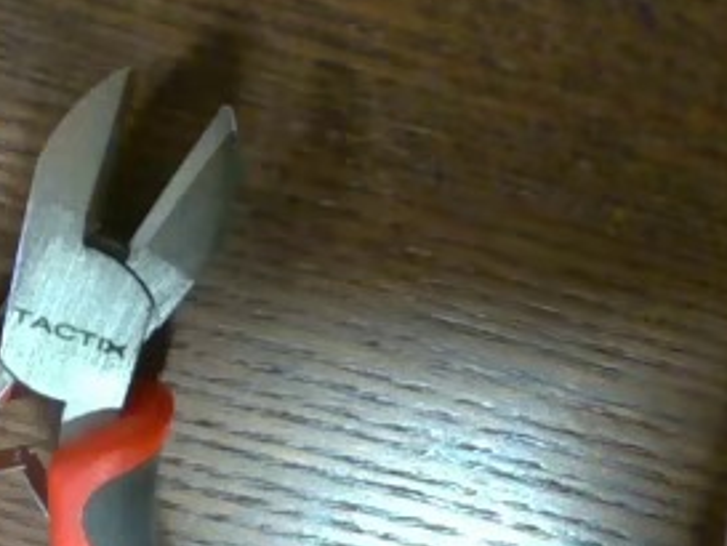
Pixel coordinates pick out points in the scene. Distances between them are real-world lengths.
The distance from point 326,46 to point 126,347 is 0.032 meters.
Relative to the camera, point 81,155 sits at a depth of 0.070 meters.
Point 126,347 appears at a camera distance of 0.075 meters.
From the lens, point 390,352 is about 0.087 meters away.
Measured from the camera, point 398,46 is 0.077 meters away.
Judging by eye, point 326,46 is 0.076 meters from the camera.
